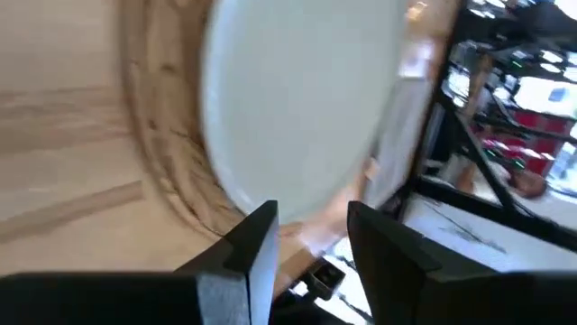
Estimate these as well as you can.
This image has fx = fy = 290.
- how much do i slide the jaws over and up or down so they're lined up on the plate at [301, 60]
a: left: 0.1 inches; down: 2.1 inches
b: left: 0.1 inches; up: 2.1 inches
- b
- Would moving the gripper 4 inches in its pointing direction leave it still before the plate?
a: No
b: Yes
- b
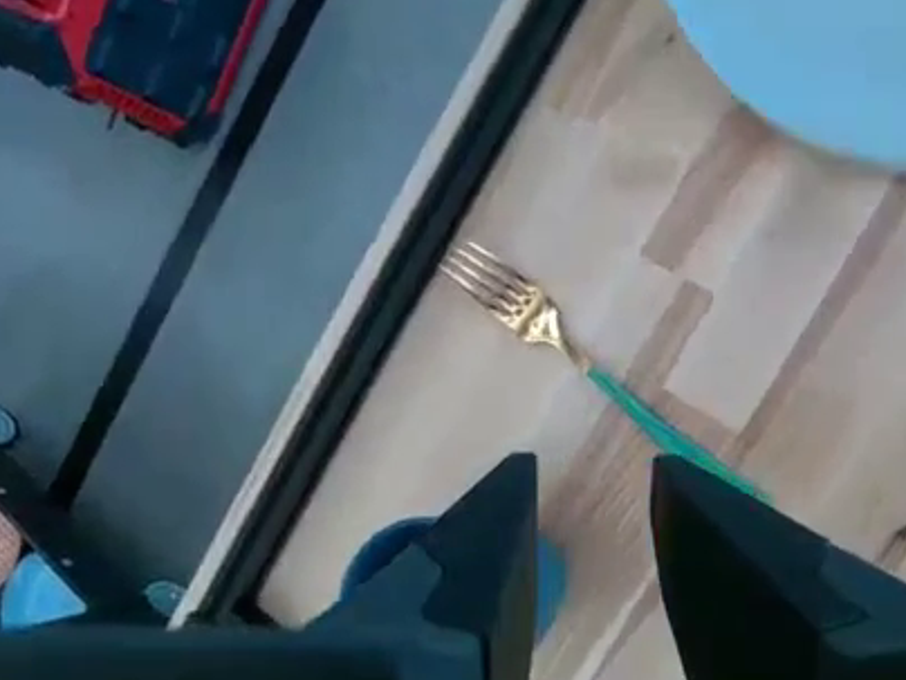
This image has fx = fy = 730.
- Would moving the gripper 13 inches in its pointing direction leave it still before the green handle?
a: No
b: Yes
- a
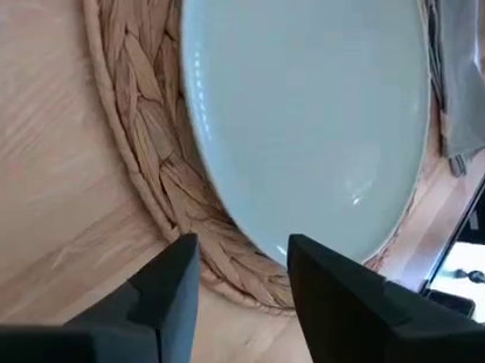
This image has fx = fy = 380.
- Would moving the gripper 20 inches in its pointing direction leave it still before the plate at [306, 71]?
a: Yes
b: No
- b
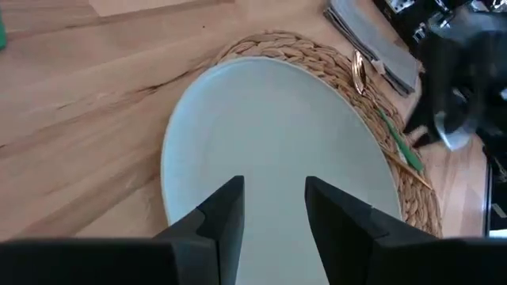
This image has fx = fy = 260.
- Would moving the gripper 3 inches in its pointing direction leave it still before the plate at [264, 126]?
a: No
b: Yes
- b
